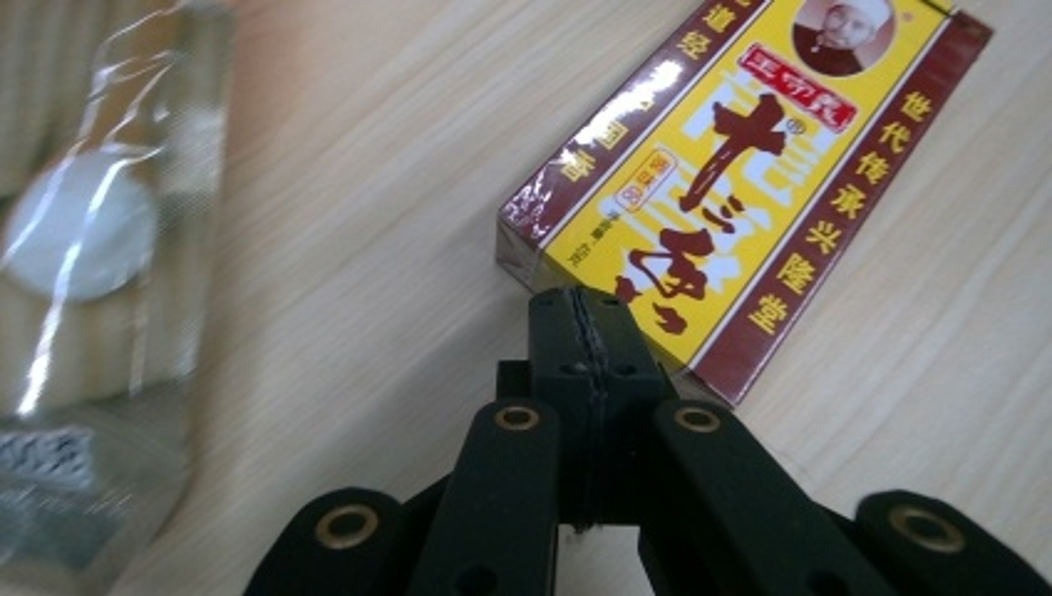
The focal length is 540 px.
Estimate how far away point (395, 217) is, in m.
0.135
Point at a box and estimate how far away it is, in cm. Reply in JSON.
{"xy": [698, 202], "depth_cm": 11.7}
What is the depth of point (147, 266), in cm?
10.2
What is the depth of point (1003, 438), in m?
0.129
